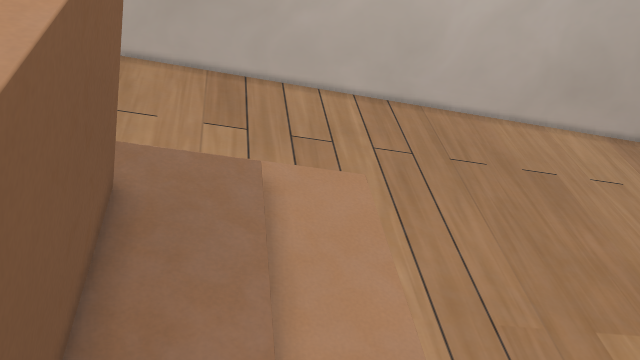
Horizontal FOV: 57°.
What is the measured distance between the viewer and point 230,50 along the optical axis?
6.976 feet

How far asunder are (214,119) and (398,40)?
772 mm

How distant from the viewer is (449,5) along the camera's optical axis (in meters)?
2.130

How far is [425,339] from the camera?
4.202 ft

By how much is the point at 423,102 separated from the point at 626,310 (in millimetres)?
1104

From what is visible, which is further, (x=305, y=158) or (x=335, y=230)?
(x=305, y=158)

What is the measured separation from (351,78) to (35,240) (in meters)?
1.977

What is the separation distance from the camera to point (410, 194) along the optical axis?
1.768 metres

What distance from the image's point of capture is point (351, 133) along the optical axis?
2.009m

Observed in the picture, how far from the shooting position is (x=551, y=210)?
74.42 inches

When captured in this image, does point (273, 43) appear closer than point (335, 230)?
No

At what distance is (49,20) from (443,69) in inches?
82.18

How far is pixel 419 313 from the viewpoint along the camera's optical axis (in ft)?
4.412

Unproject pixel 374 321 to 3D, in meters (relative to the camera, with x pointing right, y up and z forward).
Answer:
(0.060, -0.156, 0.650)

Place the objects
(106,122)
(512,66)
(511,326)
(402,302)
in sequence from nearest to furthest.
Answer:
1. (106,122)
2. (402,302)
3. (511,326)
4. (512,66)

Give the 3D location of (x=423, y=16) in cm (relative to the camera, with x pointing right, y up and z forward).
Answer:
(37.6, 59.4, 214.1)

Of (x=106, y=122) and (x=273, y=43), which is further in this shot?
(x=273, y=43)

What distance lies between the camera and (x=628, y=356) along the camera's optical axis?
1.391 metres

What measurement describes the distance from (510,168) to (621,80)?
740 millimetres

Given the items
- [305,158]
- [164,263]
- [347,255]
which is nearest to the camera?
[164,263]

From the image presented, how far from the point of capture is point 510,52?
7.432 feet

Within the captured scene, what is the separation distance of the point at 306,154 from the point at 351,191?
970 millimetres

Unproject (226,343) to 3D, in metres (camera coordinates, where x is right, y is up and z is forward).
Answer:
(-0.086, -0.150, 0.539)
